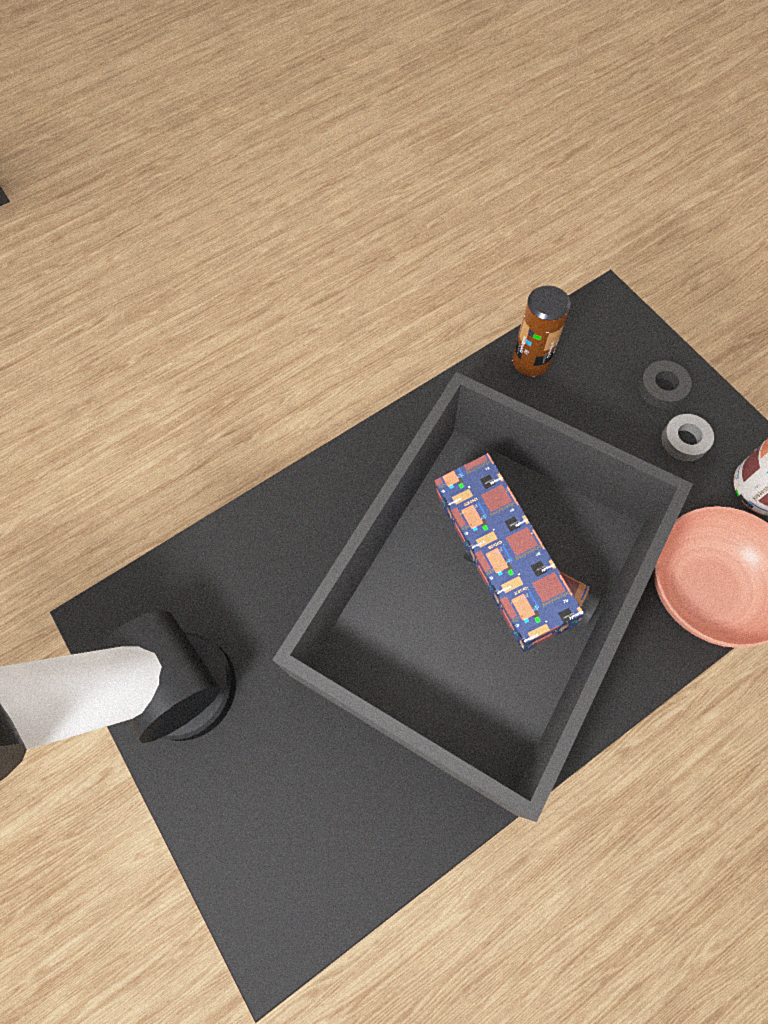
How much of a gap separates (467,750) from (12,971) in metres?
1.13

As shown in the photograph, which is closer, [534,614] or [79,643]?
[534,614]

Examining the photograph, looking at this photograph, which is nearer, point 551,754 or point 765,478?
point 551,754

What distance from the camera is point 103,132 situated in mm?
2115

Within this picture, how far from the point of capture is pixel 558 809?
136.4cm

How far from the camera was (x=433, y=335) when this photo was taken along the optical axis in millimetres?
1798

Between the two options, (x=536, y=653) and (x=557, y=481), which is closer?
(x=536, y=653)

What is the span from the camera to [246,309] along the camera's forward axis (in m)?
1.85

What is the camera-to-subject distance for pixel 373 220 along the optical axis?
6.403 ft

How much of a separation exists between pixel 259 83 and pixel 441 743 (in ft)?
7.28

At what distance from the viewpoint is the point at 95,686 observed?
0.59m

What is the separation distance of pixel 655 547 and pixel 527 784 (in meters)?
0.29

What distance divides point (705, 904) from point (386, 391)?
130.7 cm

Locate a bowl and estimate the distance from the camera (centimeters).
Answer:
(717,576), 83.2 centimeters

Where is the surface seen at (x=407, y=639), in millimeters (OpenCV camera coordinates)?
(28, 154, 815)

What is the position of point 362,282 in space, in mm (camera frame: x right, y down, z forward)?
(-60, -637, 1870)

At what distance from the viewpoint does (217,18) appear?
2.30 m

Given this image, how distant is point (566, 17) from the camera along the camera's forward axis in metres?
2.25
